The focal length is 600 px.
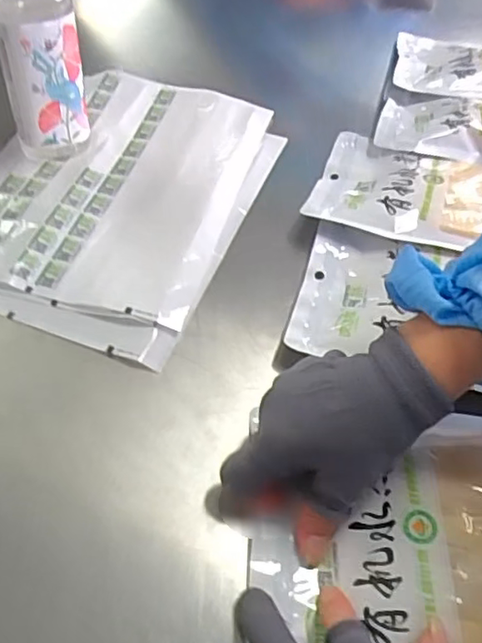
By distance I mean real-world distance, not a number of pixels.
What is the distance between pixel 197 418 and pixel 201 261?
130 millimetres

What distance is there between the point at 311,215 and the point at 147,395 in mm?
199

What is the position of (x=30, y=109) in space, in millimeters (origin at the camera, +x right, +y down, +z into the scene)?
(-173, -175, 482)

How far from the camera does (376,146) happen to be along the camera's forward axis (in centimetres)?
55.2

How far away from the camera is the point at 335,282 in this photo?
457 millimetres

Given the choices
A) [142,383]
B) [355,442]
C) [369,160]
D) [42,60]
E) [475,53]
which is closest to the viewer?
[355,442]

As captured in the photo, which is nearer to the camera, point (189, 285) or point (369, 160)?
point (189, 285)

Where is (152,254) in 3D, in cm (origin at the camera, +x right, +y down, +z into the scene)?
(-6.7, -5.2, 45.2)

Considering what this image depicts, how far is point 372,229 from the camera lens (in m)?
0.477

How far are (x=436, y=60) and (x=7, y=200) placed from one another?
0.496m

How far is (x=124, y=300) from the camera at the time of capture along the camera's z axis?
0.427 metres

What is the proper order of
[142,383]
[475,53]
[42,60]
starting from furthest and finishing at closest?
[475,53]
[42,60]
[142,383]

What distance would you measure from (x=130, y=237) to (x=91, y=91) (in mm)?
211

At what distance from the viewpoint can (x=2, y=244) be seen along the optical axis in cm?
45.5

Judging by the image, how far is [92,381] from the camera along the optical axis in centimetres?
40.0

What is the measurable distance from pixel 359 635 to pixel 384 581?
3.9 cm

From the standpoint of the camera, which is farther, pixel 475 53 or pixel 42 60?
pixel 475 53

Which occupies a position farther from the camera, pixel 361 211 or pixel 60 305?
pixel 361 211

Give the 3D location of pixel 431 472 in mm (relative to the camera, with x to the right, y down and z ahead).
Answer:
(109, 86, 347)

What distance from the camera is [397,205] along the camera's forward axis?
487mm

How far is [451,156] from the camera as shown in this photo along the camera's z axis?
21.77 inches

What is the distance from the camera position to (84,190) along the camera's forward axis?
50.1 cm

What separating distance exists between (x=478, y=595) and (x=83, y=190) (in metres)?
0.405
